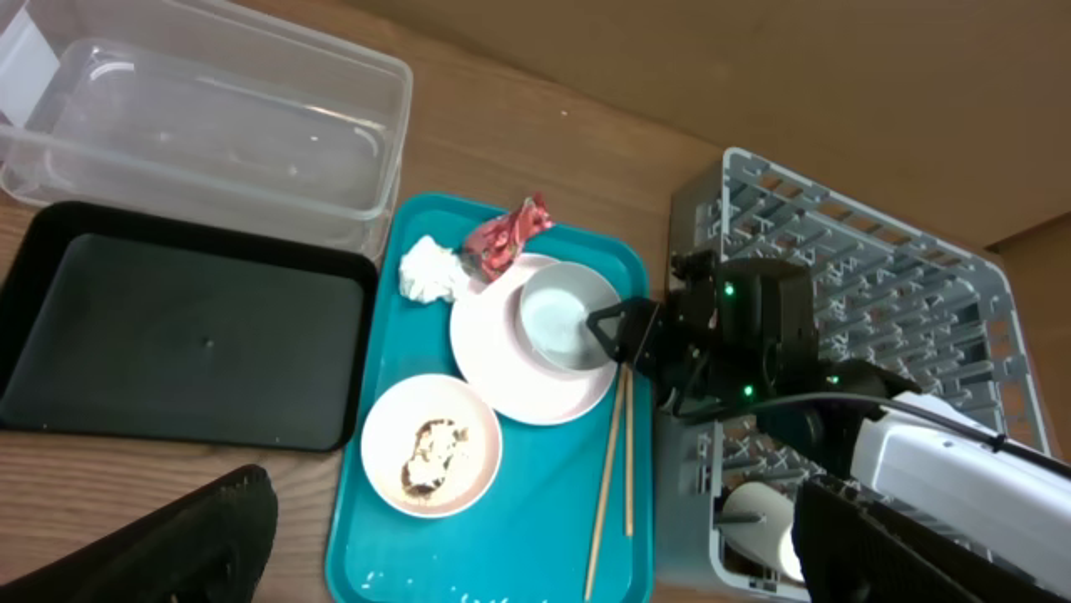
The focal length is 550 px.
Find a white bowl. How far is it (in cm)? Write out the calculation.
Pixel: (425, 399)
Edge pixels: (381, 397), (480, 496)
Span in the image = sqrt((480 - 381)**2 + (496 - 397)**2) = 140 px
True span ~ 12.2 cm
Depth = focal length * true span / span in the image = 550 * 12.2 / 140 = 47.9 cm
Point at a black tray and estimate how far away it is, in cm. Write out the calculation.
Pixel: (184, 327)
Edge pixels: (177, 437), (192, 225)
Span in the image = sqrt((192 - 177)**2 + (437 - 225)**2) = 213 px
True span ~ 18.2 cm
Depth = focal length * true span / span in the image = 550 * 18.2 / 213 = 47.0 cm
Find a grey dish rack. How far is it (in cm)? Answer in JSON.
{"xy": [912, 298], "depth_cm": 80.3}
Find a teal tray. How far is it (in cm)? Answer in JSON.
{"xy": [499, 553], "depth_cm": 49.3}
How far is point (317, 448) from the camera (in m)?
0.467
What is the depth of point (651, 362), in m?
0.499
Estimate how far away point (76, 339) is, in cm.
43.7
